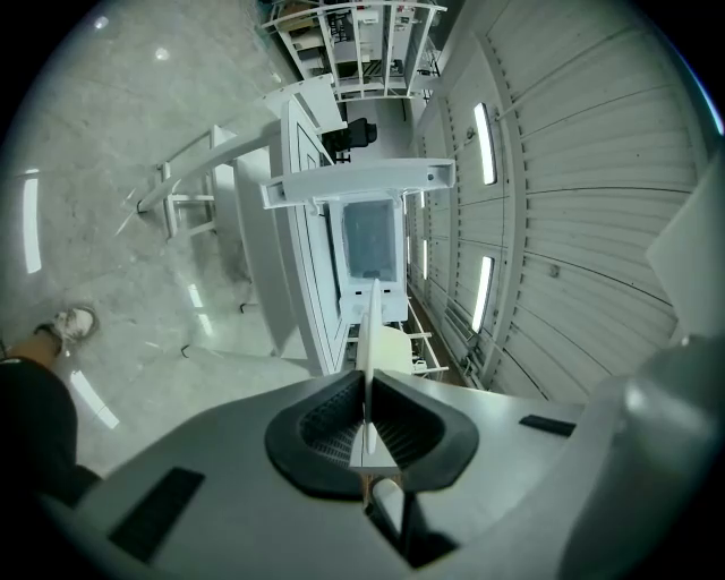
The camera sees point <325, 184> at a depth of 18 cm.
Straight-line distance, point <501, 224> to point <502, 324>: 148 cm.
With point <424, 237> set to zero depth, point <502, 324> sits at -244 cm.
